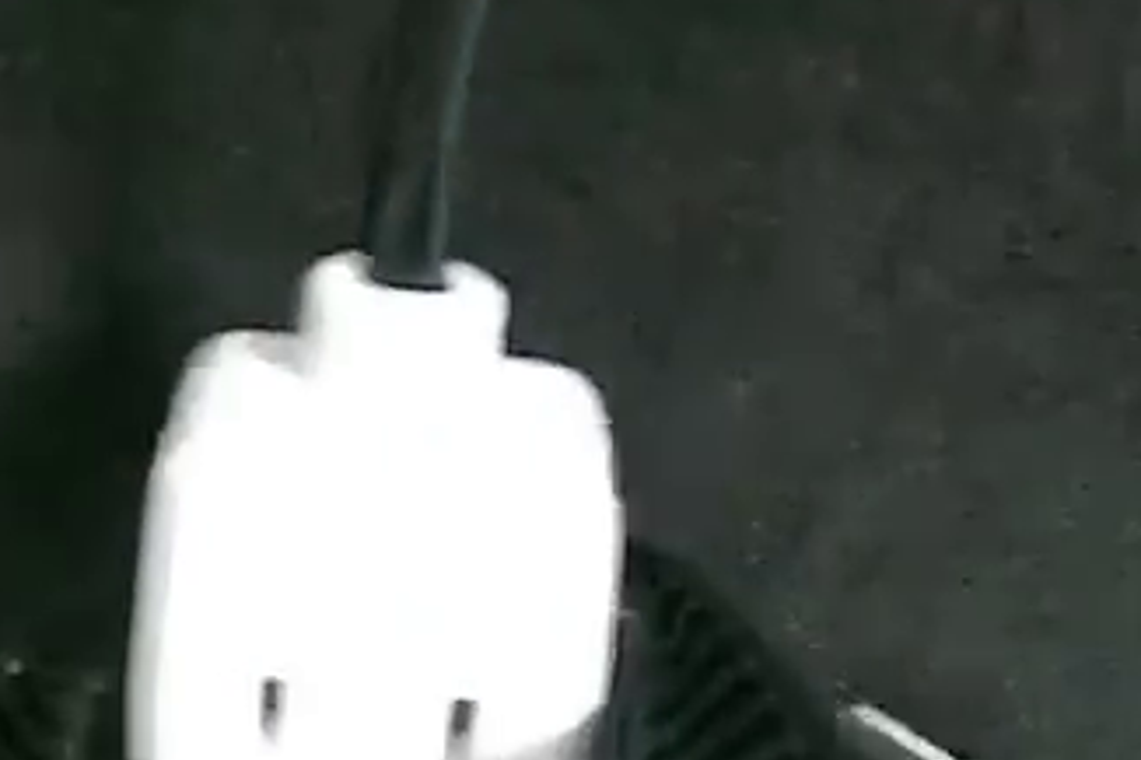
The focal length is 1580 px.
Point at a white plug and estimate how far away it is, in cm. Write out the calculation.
Position in the image: (386, 520)
Edge pixels: (133, 630), (607, 675)
Span in pixels = √((607 - 133)² + (675 - 630)²) = 476 px
Physical span ≈ 3.4 cm
Distance from the camera = focal length × physical span / span in pixels = 1580 × 3.4 / 476 = 11.3 cm
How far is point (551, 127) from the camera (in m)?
0.133
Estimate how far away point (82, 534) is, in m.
0.141
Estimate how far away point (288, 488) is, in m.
0.109
